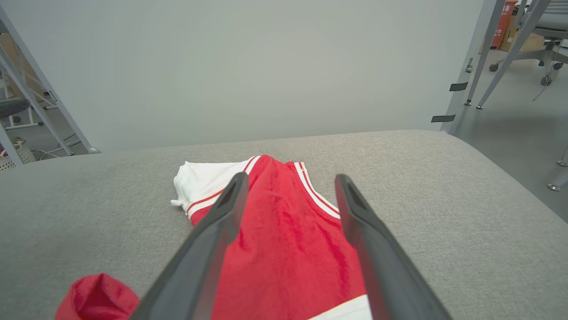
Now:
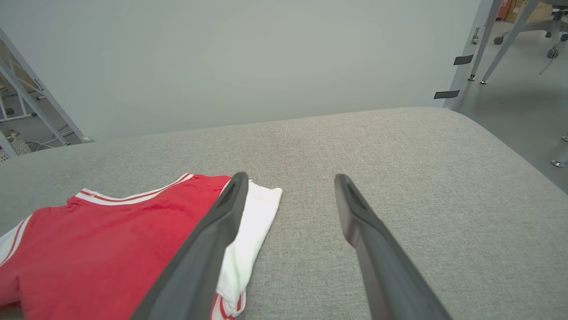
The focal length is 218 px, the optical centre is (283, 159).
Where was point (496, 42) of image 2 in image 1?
[491, 69]
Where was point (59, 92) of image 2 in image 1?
[71, 103]
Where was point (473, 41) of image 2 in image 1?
[467, 69]
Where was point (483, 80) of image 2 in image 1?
[480, 105]
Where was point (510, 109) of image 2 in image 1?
[506, 133]
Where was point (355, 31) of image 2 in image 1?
[356, 58]
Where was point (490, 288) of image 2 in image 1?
[484, 303]
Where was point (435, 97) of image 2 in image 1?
[433, 120]
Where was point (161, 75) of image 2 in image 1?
[172, 92]
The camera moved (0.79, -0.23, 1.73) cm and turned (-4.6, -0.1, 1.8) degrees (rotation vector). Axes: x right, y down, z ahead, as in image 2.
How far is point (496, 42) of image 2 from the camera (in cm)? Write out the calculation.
In image 1: (491, 69)
Lens distortion: too large to triangulate
Depth: about 184.3 cm
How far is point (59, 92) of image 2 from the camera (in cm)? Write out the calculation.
In image 1: (71, 103)
Lens distortion: too large to triangulate
Depth: about 63.0 cm
